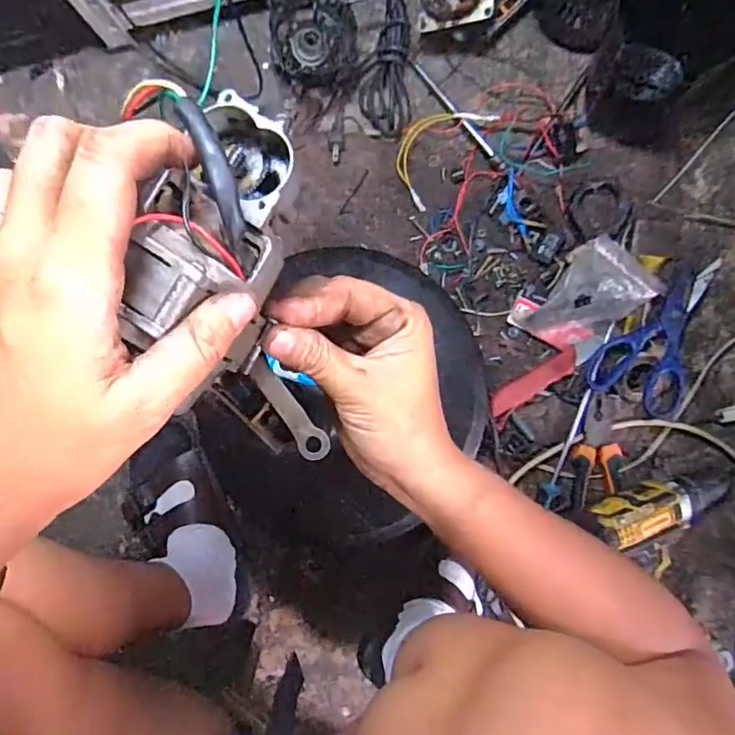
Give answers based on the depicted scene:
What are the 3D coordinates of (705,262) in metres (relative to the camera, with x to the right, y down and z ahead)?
(0.365, -0.111, 0.641)

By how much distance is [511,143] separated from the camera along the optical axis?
632 millimetres

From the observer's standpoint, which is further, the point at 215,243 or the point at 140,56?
the point at 140,56

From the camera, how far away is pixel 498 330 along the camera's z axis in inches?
25.14

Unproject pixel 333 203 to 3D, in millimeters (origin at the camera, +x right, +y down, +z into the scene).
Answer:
(-44, -182, 621)

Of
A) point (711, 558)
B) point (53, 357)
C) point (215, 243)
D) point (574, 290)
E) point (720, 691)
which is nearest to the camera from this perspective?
point (53, 357)

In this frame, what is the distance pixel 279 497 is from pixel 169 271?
528 millimetres

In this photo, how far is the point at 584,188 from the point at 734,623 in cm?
52.4

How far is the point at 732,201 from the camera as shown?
0.651 meters

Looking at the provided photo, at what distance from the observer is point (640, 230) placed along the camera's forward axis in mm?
628

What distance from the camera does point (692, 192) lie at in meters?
0.646

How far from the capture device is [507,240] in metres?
0.632

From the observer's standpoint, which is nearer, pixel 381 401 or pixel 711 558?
pixel 381 401

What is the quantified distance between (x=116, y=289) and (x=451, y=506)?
194 mm

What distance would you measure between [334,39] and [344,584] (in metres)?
0.625

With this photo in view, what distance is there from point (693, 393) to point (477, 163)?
1.172ft

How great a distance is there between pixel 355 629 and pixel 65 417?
2.012ft

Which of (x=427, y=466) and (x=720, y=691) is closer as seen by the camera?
(x=427, y=466)

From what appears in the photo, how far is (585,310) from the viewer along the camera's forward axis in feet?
1.999

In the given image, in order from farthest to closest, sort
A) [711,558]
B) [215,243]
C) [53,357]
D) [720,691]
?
[711,558]
[720,691]
[215,243]
[53,357]

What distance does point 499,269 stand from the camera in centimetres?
63.5

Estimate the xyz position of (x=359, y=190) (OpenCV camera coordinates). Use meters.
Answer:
(-0.014, -0.197, 0.626)

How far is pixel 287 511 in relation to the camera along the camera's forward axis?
669 millimetres
